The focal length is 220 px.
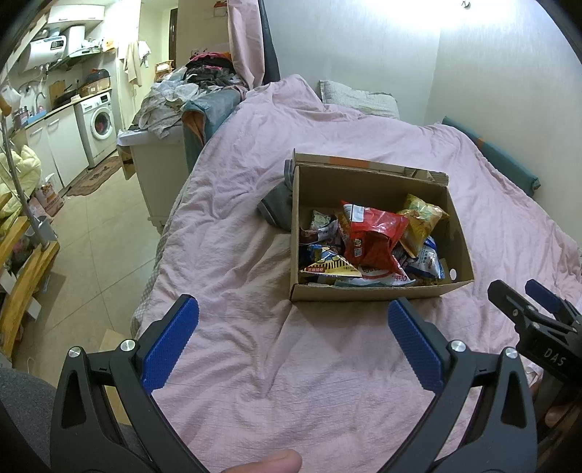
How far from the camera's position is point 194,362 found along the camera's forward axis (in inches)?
8.70

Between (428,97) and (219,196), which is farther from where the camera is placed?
(428,97)

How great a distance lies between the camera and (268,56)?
0.978 meters

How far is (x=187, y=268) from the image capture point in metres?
0.339

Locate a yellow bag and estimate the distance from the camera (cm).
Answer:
(420, 220), 29.6 cm

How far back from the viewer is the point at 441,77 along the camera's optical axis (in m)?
1.198

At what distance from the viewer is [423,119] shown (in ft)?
5.098

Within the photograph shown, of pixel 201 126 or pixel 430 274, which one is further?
pixel 201 126

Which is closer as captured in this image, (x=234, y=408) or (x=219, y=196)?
(x=234, y=408)

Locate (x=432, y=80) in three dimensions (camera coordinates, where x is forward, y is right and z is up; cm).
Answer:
(131.1, 120.9, 132.1)

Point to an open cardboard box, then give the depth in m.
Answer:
(368, 292), 0.258 m

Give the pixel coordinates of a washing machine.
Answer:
(100, 122)

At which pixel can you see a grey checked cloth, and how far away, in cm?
(279,203), 43.8 cm

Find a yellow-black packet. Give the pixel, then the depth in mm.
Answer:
(330, 265), 262 mm

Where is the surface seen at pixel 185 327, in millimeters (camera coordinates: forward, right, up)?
(86, -48, -42)

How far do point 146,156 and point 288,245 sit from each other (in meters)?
0.737

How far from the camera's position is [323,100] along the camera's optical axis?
4.543 feet

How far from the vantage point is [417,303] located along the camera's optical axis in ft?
1.045

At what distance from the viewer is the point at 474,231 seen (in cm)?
46.5

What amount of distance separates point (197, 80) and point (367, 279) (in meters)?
0.983

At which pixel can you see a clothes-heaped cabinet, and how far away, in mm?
(159, 146), 681 mm

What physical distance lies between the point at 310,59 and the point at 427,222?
63.56 inches

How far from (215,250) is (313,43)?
1.675 metres
